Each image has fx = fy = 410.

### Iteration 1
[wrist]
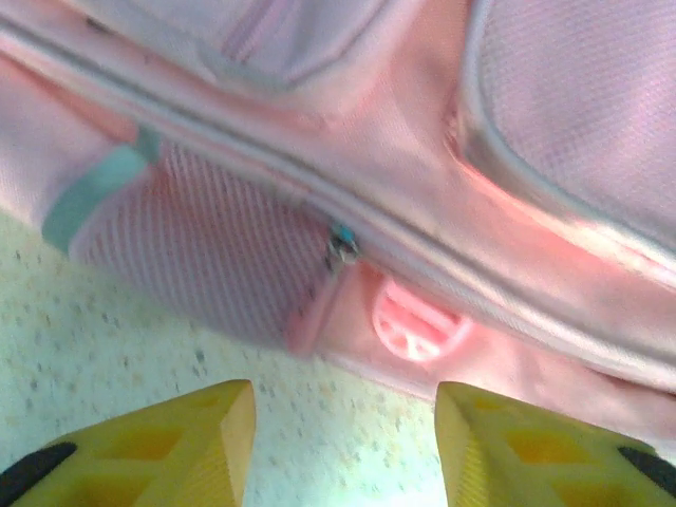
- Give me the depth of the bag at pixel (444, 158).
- ~11.9cm

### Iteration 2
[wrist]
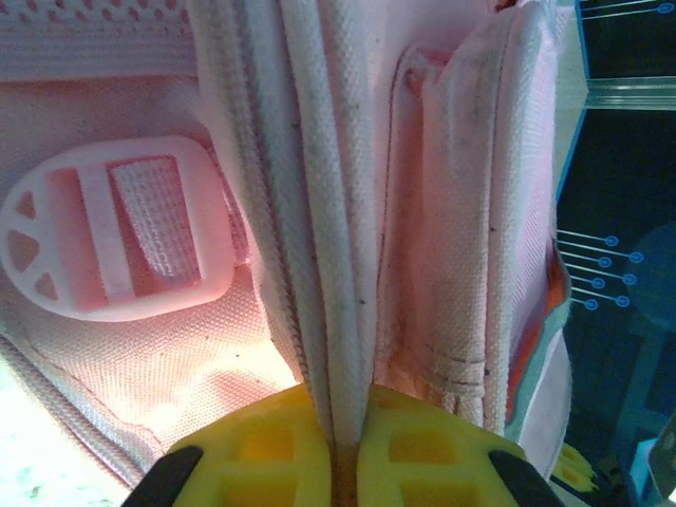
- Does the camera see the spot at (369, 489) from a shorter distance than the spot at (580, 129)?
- yes
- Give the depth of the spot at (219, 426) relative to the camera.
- ~6.9cm
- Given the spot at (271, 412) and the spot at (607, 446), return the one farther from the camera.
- the spot at (607, 446)
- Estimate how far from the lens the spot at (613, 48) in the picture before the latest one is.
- ~11.1cm
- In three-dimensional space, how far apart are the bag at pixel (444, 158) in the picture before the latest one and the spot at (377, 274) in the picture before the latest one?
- ~4.7cm
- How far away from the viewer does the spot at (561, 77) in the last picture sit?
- ~55.7cm
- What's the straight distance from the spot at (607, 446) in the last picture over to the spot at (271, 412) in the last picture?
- ~73.6cm
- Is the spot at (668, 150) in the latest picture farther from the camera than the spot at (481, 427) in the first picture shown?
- yes
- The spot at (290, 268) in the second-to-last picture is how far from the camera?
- ~13.4cm
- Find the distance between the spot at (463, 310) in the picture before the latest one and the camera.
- ~13.1cm
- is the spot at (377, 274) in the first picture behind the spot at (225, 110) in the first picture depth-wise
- yes
